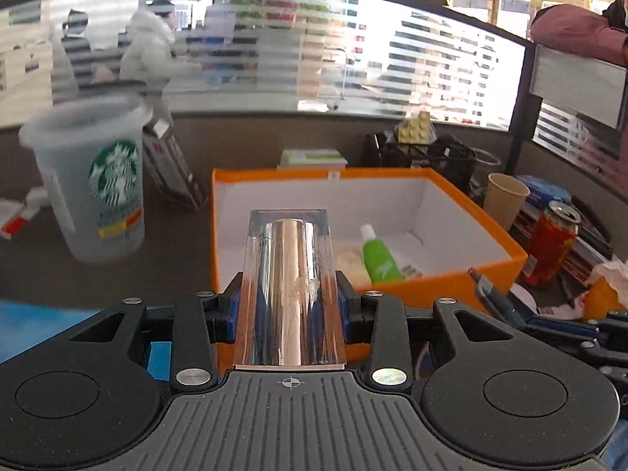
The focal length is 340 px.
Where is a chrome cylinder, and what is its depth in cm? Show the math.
Pixel: (289, 278)
Opposite edges: (259, 293), (318, 291)
Span in the image = √((318 − 259)² + (293 − 291)²) = 59 px
Physical span ≈ 2.1 cm
Distance from the camera = focal length × physical span / span in the image = 340 × 2.1 / 59 = 12.1 cm
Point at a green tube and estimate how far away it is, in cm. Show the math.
Pixel: (378, 255)
Opposite edges: (362, 262), (388, 249)
Span in the image = √((388 − 362)² + (262 − 249)²) = 29 px
Physical span ≈ 3.2 cm
Distance from the camera = focal length × physical span / span in the image = 340 × 3.2 / 29 = 37.5 cm
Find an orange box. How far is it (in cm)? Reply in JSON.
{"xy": [492, 247], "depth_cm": 31.3}
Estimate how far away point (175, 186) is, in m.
0.459
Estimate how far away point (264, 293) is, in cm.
11.4
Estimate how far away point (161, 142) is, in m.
0.378
